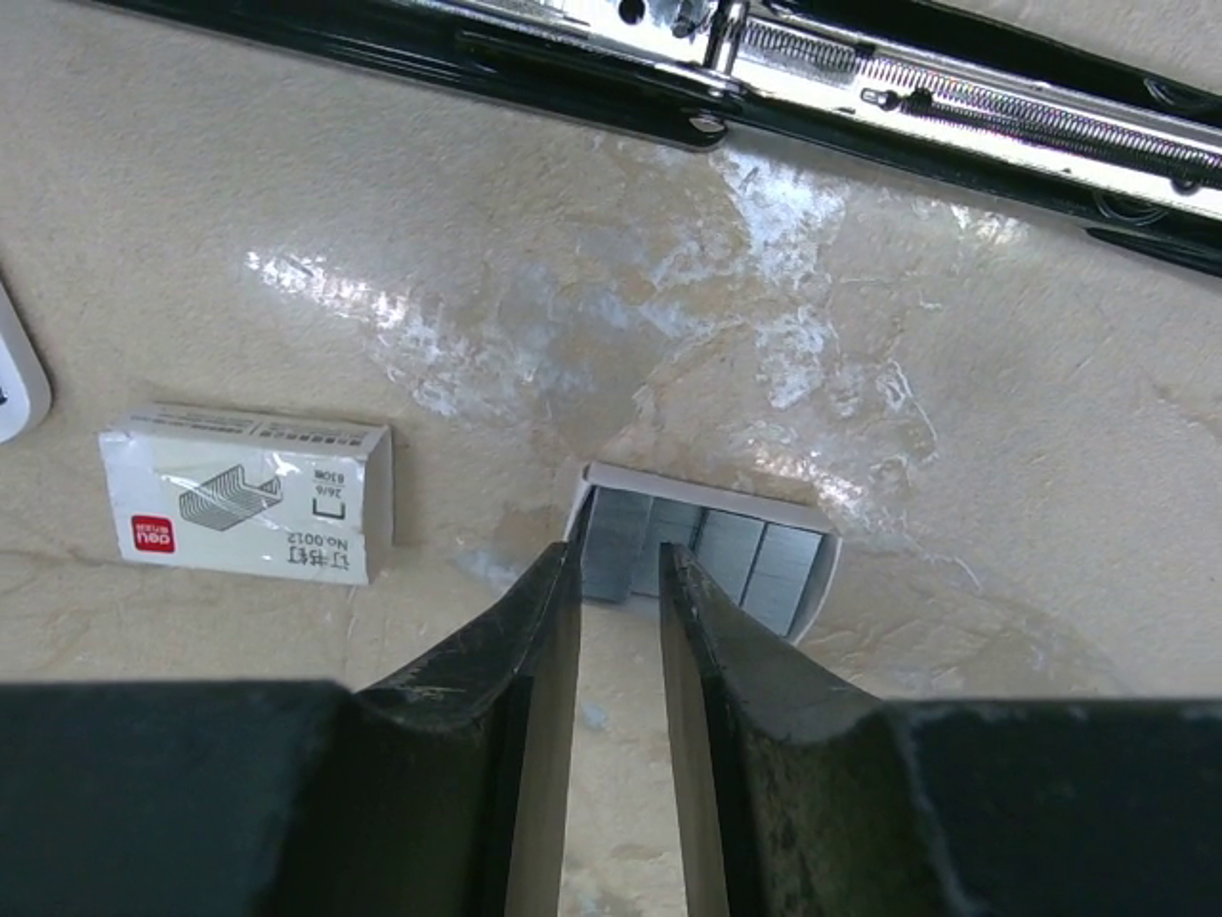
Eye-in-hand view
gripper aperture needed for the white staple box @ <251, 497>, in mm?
33
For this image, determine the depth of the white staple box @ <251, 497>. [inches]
6.1
